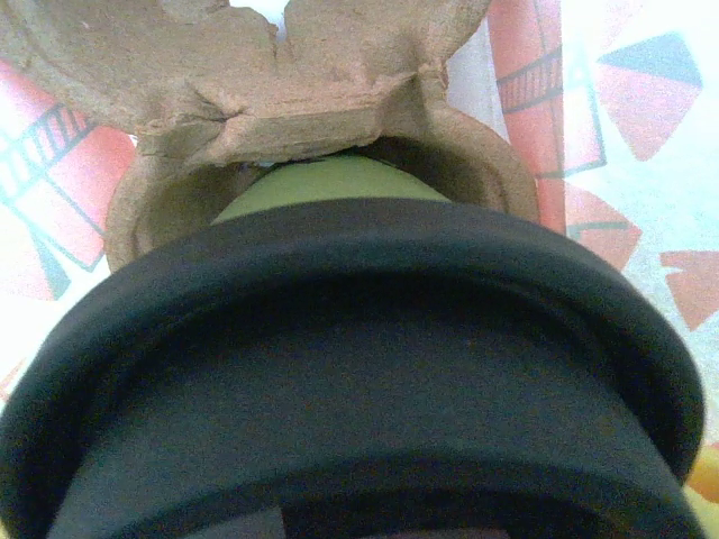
> How far does the camera sit from pixel 444,106 in cm?
about 12.3 cm
> Compute the depth of pixel 21,257 in camera coordinates. (in cm)
about 13.9 cm
> Is pixel 130,43 less than 6 cm away from where the picture was taken?
no
> Need depth of pixel 75,161 from the camera. (in cm)
about 13.2 cm
> Answer this for the image: pixel 46,320 closer to the camera than pixel 539,347?
no
> Range to pixel 88,394 in cm?
about 6.8 cm
> Estimate, in the real 3D scene, the distance from pixel 130,43 to pixel 444,106. (in cm)
about 9.3 cm
